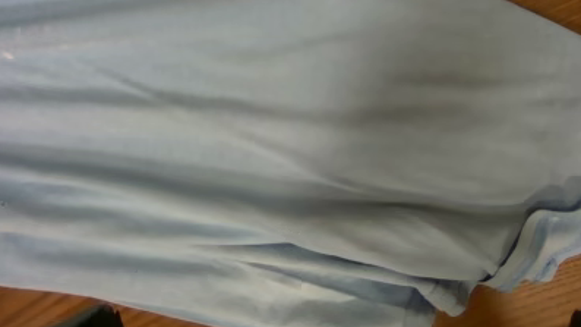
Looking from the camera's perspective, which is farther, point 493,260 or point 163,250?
point 163,250

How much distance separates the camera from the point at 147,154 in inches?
12.96

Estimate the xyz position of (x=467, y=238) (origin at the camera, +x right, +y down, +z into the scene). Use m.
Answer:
(0.114, 0.048, 0.296)

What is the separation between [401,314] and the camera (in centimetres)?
33.0

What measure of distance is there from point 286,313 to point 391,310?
0.076 metres

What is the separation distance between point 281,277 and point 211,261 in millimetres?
52

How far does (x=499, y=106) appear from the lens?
0.270 m

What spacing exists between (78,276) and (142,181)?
108 mm

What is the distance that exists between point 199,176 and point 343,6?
146 millimetres

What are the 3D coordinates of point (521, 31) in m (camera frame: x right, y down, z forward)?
(0.131, -0.075, 0.255)

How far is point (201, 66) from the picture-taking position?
301 millimetres

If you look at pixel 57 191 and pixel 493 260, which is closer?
pixel 493 260

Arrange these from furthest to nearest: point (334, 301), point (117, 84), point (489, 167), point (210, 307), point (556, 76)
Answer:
point (210, 307) > point (334, 301) > point (117, 84) > point (489, 167) > point (556, 76)

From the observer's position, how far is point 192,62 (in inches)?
11.84

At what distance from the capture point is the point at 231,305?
0.367 meters

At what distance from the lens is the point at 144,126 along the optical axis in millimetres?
322

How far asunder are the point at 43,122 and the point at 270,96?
155mm

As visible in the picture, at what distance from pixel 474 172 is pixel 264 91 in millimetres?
141

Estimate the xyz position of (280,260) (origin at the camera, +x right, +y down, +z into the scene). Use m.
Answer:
(-0.006, 0.066, 0.330)

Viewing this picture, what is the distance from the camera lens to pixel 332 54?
0.284 m

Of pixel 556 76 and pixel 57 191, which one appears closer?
pixel 556 76

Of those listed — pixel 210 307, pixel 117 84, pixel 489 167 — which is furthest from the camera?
pixel 210 307

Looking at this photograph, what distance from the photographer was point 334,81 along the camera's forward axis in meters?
0.290
